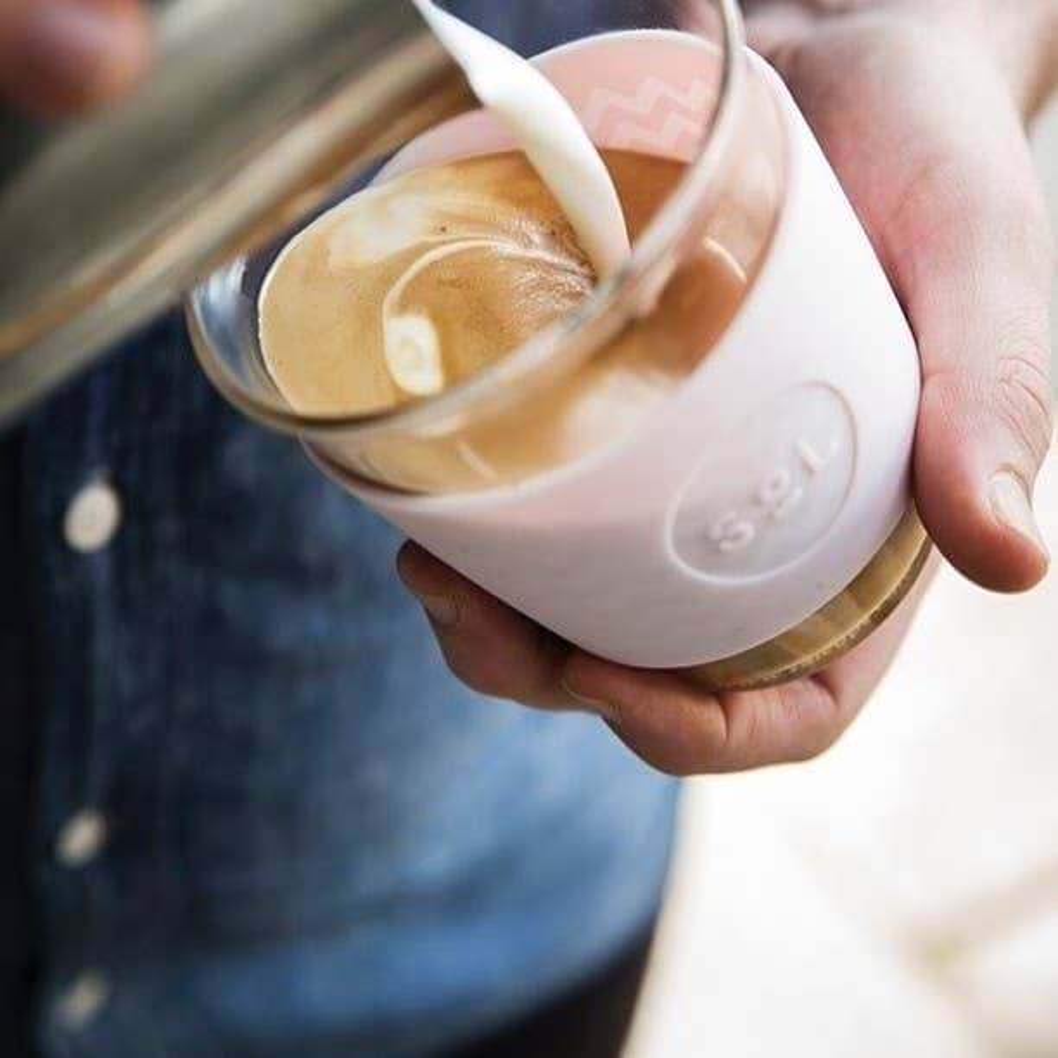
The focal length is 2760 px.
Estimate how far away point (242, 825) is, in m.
0.55
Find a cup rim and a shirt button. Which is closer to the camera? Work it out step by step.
Cup rim: pixel (567, 322), depth ~ 36.1 cm
Shirt button: pixel (92, 517), depth ~ 47.6 cm
Comparison: 36.1 < 47.6
Closer to the camera: cup rim
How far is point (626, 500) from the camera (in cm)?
37.8
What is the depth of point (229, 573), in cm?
50.3
